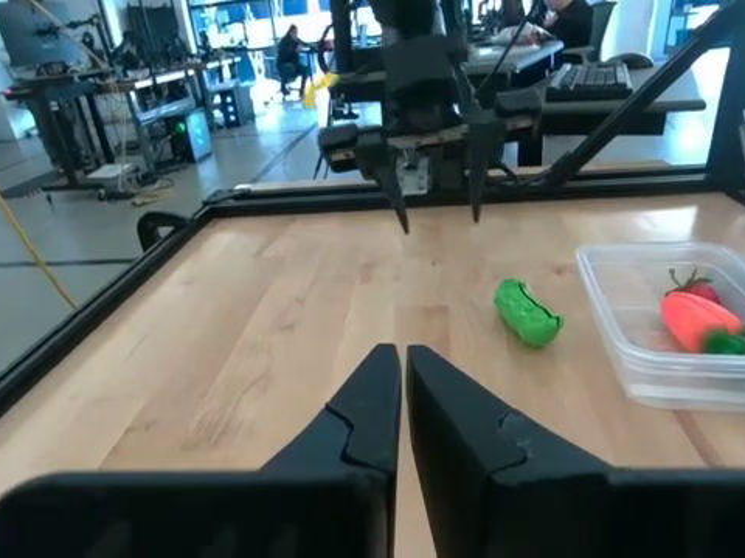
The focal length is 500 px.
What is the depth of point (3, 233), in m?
3.571
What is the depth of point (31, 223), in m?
3.692
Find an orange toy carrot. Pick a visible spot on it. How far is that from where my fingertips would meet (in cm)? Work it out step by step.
Where the fingertips would meet: pixel (406, 371), depth ≈ 11.0 cm
Orange toy carrot: pixel (694, 316), depth ≈ 35.7 cm
Ahead = object depth - fingertip depth = 35.7 - 11.0 = 24.7 cm
Right of the fingertips ≈ 23.0 cm
Down from the fingertips ≈ 0.5 cm
Distance = √(ahead² + right² + down²) = √(24.7² + 23.0² + 0.5²) = 33.8 cm
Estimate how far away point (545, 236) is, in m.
0.596
